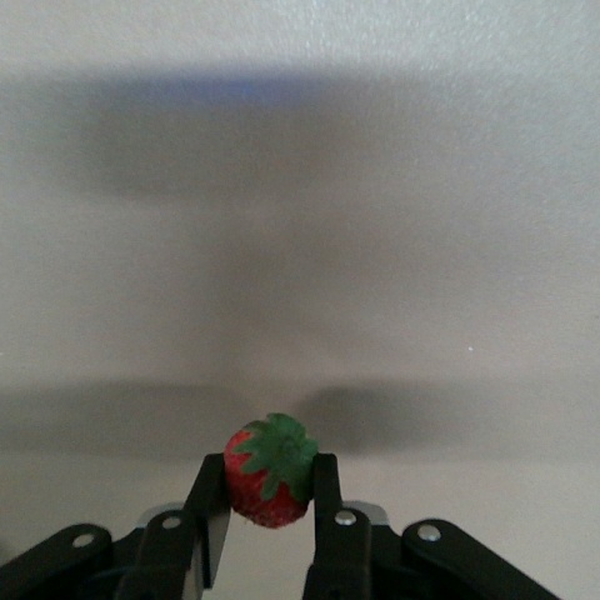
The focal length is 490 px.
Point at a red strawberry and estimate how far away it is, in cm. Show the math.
Location: (270, 453)
Edge pixels: (270, 414), (270, 528)
Size in the image = 528 - 414 = 114 px
Real size ≈ 3.3 cm
Distance = focal length * real size / size in the image = 490 * 3.3 / 114 = 14.2 cm
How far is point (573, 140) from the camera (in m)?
0.133
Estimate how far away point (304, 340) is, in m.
0.163
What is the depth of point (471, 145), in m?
0.135
